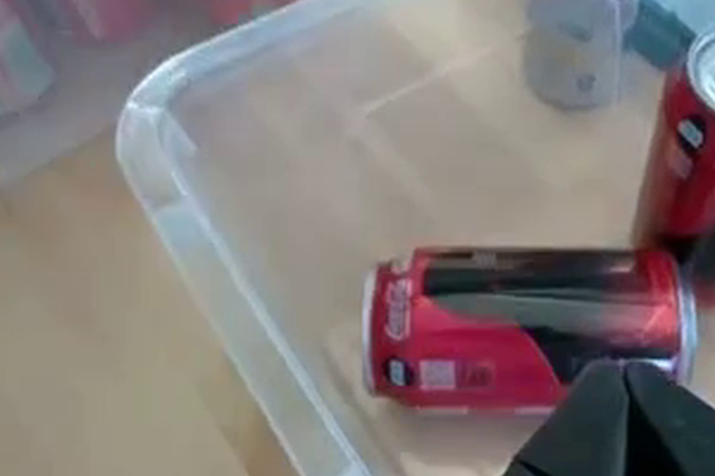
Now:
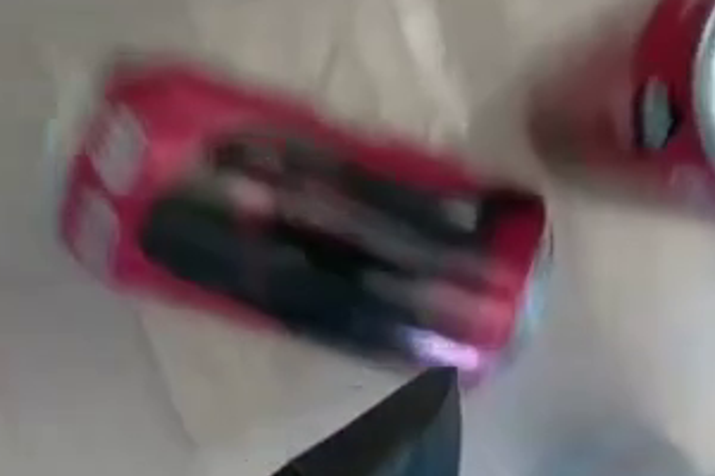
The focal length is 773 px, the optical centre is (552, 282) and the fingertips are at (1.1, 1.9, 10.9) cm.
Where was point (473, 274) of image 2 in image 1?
[642, 302]
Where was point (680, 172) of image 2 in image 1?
out of view
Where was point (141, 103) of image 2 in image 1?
[398, 274]
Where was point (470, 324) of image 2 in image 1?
[653, 336]
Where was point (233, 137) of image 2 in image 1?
[455, 270]
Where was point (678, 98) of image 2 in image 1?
[696, 117]
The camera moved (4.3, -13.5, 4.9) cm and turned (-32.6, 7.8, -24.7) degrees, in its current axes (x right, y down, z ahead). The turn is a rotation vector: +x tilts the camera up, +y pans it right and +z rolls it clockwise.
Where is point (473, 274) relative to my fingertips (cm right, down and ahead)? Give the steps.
Same point in image 1: (642, 302)
Lens distortion: small
With the camera's turn undone = (642, 302) rotated by (32.6, -7.8, 24.7) degrees = (628, -147)
Parallax in y = -147 - 274 = -421 px
Pixels from centre = -147 - 282 = -429 px
Depth = (focal length * move down - pixels from centre * move ahead) / parallax = (773 * (-13.5) - (-429) * 4.9) / (-421) = (-10435.5 - (-2102.1)) / (-421) = -8333.4 / (-421) = 19.8 cm
Right of the camera = (x - centre x) * depth / focal length = (473 - 552) * 19.8 / 773 = -2.0 cm
Down from the camera = (y - centre y) * depth / focal length = (274 - 282) * 19.8 / 773 = -0.2 cm
Offset = (right, down, depth) - fingertips = (-2.0, -0.2, 19.8) - (1.1, 1.9, 10.9) = (-3.1, -2.1, 8.9) cm
Between the fingers? no
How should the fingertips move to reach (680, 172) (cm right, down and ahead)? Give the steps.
Same point in image 1: out of view, so can't triangulate
Depth by eye ~ 18.3 cm
Right of the camera = (x - centre x) * depth / focal length = (680 - 552) * 18.3 / 773 = 3.0 cm
Down from the camera = (y - centre y) * depth / focal length = (172 - 282) * 18.3 / 773 = -2.6 cm
Offset = (right, down, depth) - fingertips = (3.0, -2.6, 18.3) - (1.1, 1.9, 10.9) = (1.9, -4.5, 7.4) cm
Between the fingers? no
